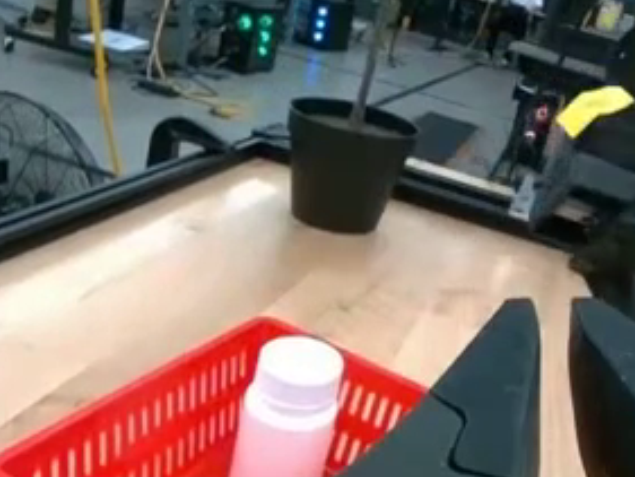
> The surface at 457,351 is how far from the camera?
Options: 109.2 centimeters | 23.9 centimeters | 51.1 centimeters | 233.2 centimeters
51.1 centimeters
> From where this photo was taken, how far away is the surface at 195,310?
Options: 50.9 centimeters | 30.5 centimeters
50.9 centimeters
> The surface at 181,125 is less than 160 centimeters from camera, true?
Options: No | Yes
Yes
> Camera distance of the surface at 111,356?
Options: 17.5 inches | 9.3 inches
17.5 inches
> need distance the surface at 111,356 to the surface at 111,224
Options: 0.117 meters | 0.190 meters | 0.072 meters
0.190 meters
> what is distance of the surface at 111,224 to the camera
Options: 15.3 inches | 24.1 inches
24.1 inches
